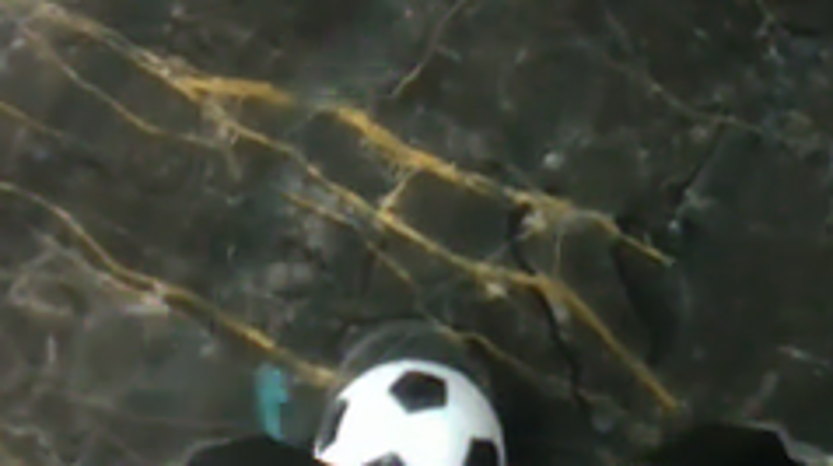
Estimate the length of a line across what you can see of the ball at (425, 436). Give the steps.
Real size ≈ 3.4 cm
Endpoints: (320, 436), (502, 436)
Size in pixels = 502 − 320 = 182 px
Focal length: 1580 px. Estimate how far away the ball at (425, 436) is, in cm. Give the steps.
Depth = focal length × real size ÷ size in pixels = 1580 × 3.4 ÷ 182 = 29.5 cm
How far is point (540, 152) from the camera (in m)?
0.315
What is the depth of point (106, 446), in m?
0.310
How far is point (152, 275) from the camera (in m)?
0.311
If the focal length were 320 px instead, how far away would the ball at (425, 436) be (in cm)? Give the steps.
Depth = focal length × real size ÷ size in pixels = 320 × 3.4 ÷ 182 = 6.0 cm
